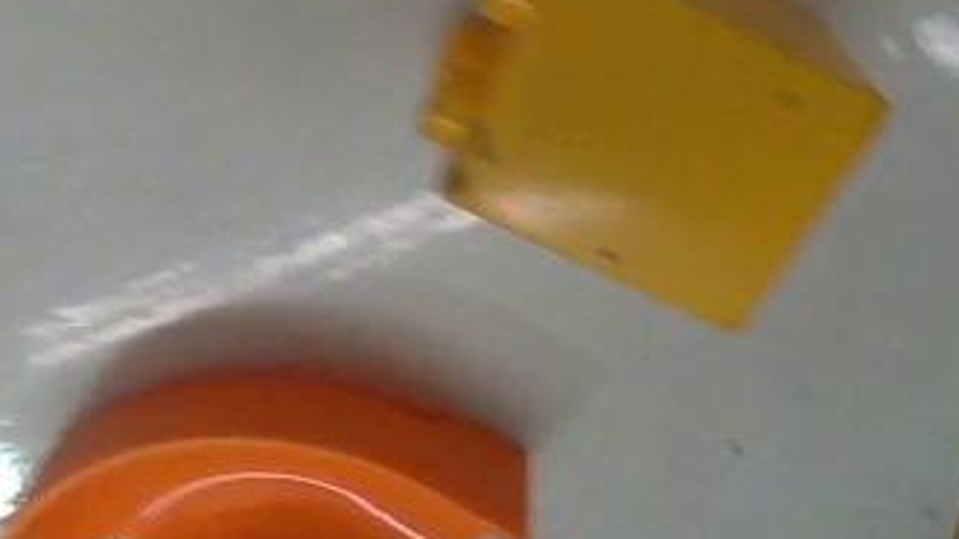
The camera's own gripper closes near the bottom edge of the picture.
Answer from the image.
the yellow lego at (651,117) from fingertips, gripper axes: right by 2.1 cm, then up by 1.7 cm, then forward by 3.9 cm
